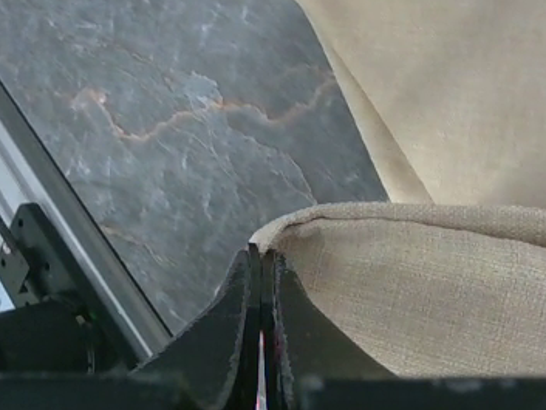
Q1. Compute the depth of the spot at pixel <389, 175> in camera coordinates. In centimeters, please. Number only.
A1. 24.8

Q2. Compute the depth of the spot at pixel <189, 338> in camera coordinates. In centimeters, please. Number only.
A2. 9.3

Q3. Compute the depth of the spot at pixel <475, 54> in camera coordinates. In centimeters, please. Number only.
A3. 22.2

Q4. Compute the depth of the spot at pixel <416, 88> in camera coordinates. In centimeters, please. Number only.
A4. 23.7

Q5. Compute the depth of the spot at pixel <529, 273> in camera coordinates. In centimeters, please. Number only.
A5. 14.4

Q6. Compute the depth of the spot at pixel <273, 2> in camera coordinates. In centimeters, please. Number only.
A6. 27.7

